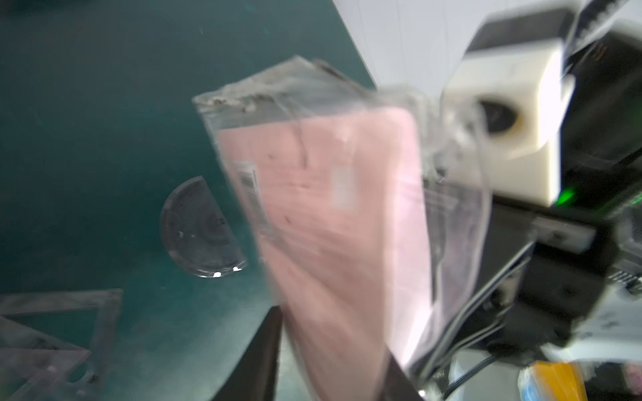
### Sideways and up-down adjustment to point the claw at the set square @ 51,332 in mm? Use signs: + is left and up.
(+169, -50)

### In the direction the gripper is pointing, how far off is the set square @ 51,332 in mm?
28

